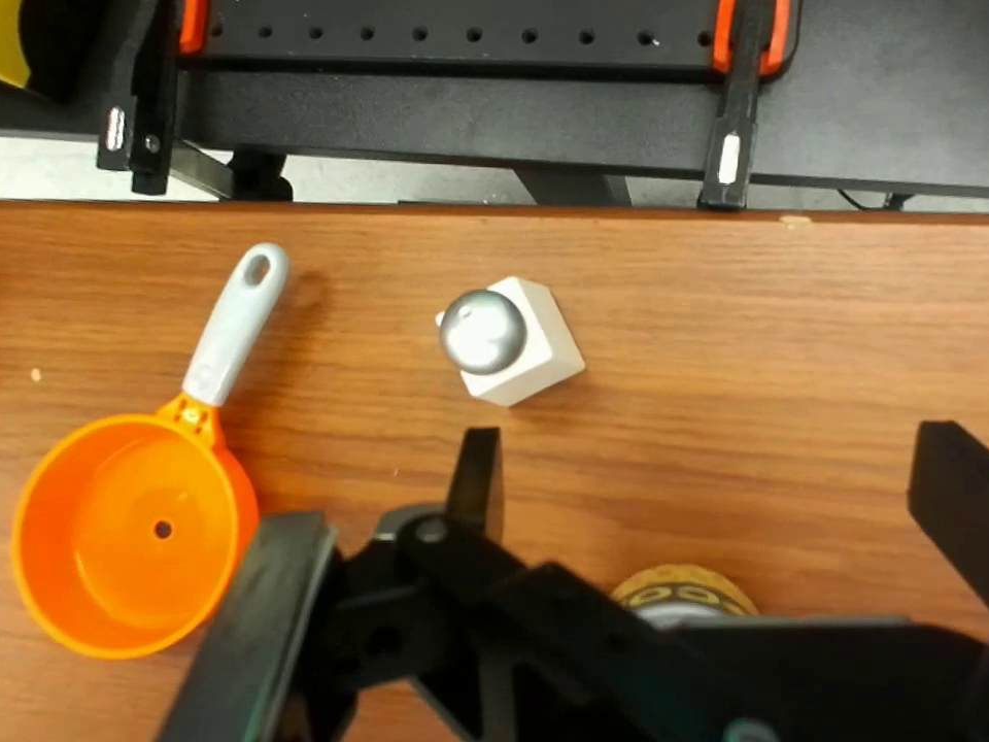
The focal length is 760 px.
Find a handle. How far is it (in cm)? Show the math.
Position in the image: (257, 281)
Endpoints: (196, 400), (275, 244)
Apparent size = sqrt((275 - 196)**2 + (400 - 244)**2) = 175 px
Actual size ~ 6.5 cm
Distance = focal length * actual size / apparent size = 760 * 6.5 / 175 = 28.2 cm
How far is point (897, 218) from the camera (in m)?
0.27
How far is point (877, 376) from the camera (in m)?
0.27
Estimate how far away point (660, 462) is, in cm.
28.2
